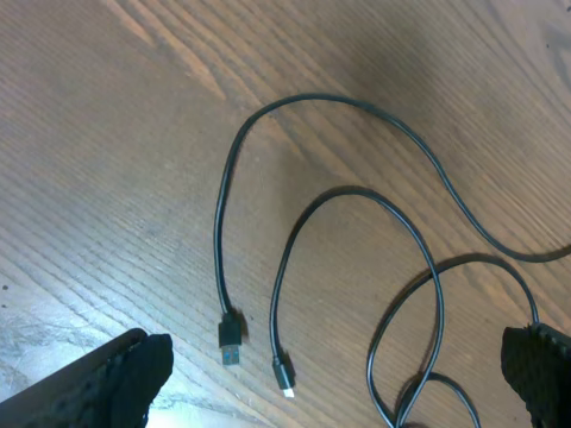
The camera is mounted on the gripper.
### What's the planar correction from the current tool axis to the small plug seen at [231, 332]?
left: 78 mm; down: 129 mm

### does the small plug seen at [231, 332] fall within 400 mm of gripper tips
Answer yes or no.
yes

